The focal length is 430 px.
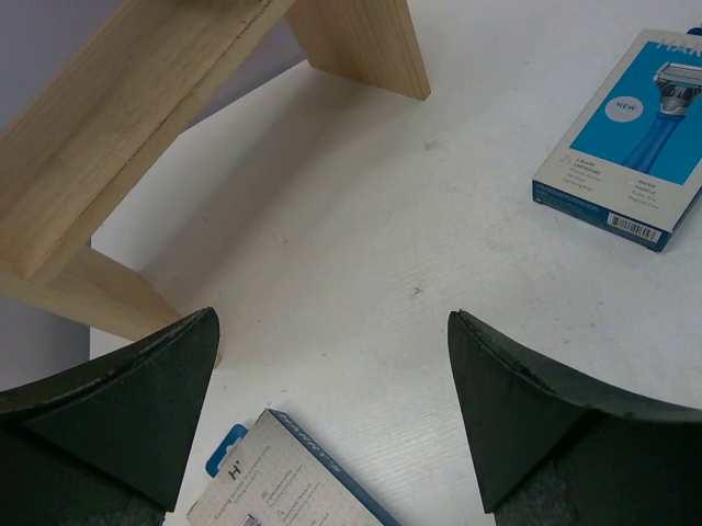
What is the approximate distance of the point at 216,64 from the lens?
30.1cm

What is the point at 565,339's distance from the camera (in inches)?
13.38

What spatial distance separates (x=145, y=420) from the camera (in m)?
0.096

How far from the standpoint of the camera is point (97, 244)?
2.023 ft

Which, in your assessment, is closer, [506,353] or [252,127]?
[506,353]

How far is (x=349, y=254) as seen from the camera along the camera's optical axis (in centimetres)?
44.9

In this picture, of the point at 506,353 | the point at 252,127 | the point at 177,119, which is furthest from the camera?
the point at 252,127

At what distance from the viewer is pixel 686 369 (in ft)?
0.994

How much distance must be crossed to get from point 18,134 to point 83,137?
9.8cm

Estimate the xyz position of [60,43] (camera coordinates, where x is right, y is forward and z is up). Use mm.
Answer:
(-348, 515, 272)

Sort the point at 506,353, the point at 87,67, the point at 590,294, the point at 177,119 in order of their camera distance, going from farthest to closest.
the point at 87,67 > the point at 590,294 > the point at 177,119 > the point at 506,353

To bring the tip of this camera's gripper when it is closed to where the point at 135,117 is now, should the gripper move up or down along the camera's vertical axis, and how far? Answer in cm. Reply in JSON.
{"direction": "up", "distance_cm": 12.5}

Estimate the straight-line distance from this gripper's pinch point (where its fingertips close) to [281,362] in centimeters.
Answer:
29.3

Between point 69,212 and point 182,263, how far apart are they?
0.249m

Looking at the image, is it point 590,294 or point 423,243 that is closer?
point 590,294

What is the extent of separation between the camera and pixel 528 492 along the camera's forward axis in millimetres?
84

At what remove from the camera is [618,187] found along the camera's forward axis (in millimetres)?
340

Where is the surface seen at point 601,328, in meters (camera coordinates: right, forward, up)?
(0.197, 0.334, -0.047)

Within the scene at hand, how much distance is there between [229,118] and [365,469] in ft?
1.656

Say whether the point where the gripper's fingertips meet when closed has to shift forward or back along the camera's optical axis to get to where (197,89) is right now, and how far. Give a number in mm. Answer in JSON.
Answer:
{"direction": "forward", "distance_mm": 150}

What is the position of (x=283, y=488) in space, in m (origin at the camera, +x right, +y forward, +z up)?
(-0.051, 0.337, -0.173)

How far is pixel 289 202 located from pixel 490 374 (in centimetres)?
43.2

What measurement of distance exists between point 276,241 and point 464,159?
0.223m

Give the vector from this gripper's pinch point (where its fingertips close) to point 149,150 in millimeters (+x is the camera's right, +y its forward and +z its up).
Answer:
(-131, 144, 98)

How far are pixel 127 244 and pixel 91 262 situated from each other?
0.550 ft

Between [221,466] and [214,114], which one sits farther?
[214,114]

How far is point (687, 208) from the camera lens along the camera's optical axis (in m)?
0.317
